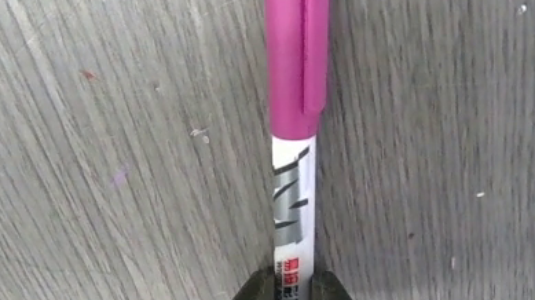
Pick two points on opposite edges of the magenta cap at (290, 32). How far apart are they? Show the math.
Physical size ≈ 1.2 cm
Edges: (267, 32), (328, 32)
Apparent size = 328 - 267 = 61 px
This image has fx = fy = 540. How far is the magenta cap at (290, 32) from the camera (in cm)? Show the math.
Distance from the camera = focal length * physical size / apparent size = 540 * 1.2 / 61 = 10.6 cm
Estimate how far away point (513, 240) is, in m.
0.146
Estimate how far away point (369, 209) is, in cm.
14.0
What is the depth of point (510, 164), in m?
0.134
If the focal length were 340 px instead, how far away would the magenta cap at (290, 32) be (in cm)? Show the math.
Distance from the camera = focal length * physical size / apparent size = 340 * 1.2 / 61 = 6.7 cm
